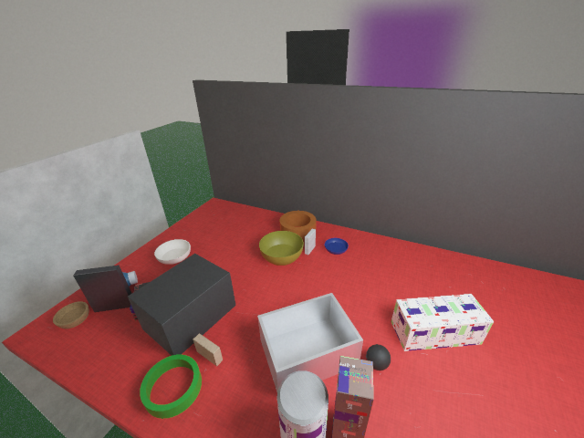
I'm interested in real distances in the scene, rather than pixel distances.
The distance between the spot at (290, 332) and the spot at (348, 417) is 22.7 cm.
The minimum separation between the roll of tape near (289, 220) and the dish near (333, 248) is 4.7 cm.
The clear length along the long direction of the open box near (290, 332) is 14.3 cm.
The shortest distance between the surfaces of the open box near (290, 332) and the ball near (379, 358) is 1.2 cm.
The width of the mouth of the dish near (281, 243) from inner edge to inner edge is 11.6 cm.
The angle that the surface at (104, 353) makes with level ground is 0 deg.
